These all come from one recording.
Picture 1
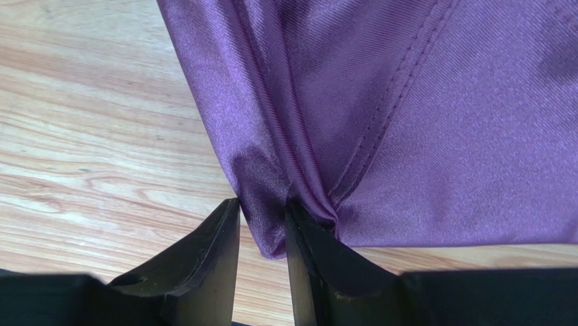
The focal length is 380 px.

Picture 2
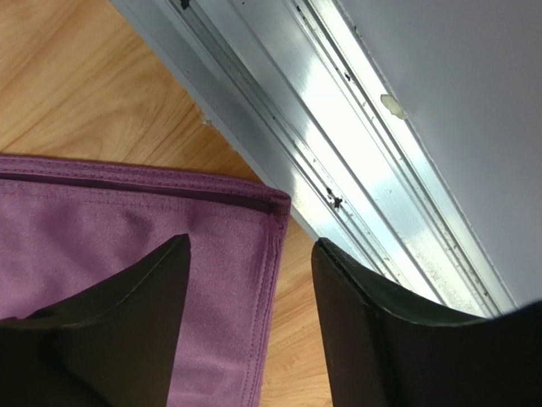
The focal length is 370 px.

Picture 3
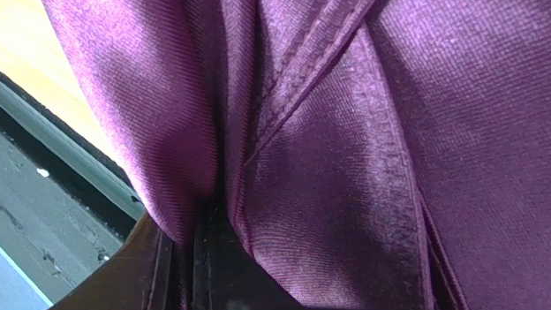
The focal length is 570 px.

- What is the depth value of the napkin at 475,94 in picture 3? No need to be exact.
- The napkin at 475,94 in picture 3 sits about 9 cm away.
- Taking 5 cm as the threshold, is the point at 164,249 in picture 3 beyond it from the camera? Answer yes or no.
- Yes.
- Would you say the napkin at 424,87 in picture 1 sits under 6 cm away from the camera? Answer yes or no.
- No.
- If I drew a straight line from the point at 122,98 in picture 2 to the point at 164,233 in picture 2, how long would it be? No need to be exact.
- Around 6 cm, point to point.
